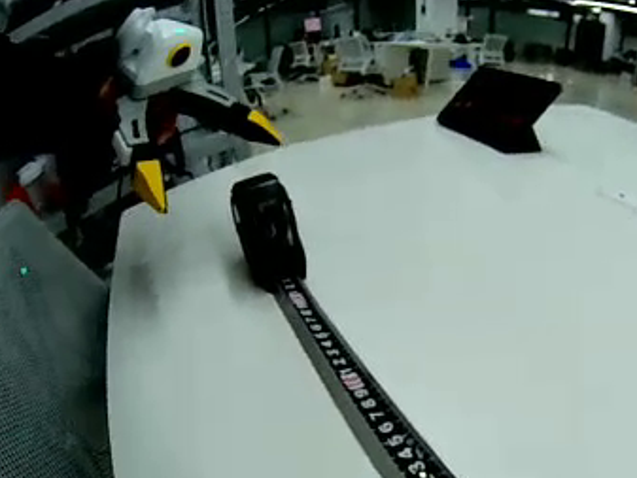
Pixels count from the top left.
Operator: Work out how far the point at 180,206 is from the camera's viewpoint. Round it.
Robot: about 0.58 meters
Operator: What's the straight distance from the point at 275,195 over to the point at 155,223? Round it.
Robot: about 0.29 meters
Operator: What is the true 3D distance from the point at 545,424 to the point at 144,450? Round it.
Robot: about 0.25 meters
